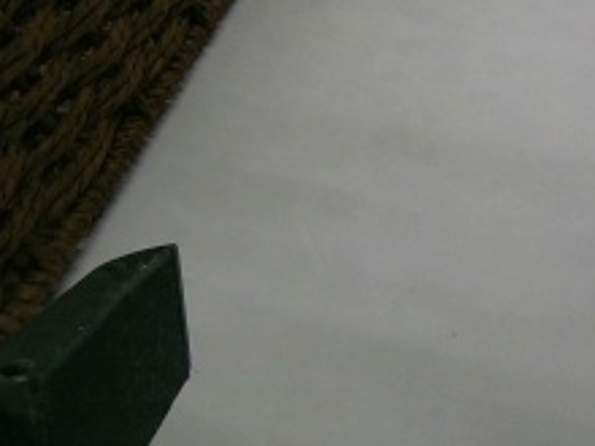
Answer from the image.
Operator: How far is the surface at (488, 25) beyond the surface at (269, 177) as seen from the camera (mm)?
Robot: 32 mm
Operator: I'm checking: the surface at (396, 109) further than 100 mm from the camera?
Robot: Yes
Operator: How far away from the viewer does the surface at (185, 163) sit (mm)?
Robot: 179 mm
Operator: Camera distance of the surface at (128, 339) (mm)?
Robot: 77 mm
Operator: Distance of the surface at (415, 52) from the lens (mm)?
Robot: 200 mm
Operator: From where this photo was taken, how far away is the surface at (555, 393) (mm)?
Robot: 129 mm
Operator: What's the spatial distance between the surface at (185, 163) and the surface at (128, 339) (mm)?
Robot: 107 mm
